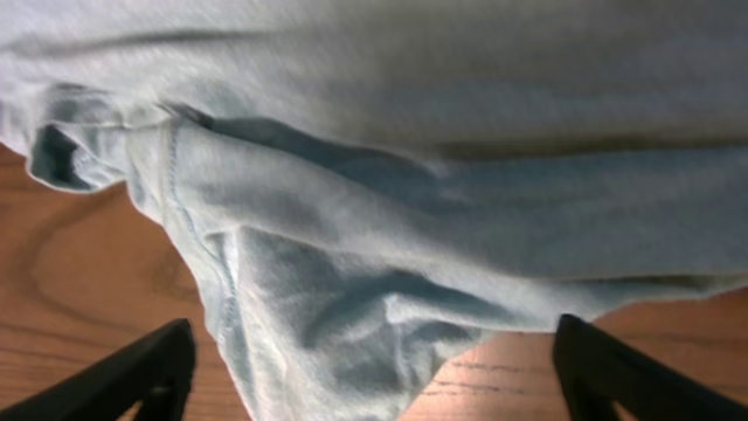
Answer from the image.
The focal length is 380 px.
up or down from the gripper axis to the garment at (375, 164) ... up
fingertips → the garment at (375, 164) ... 0.066 m
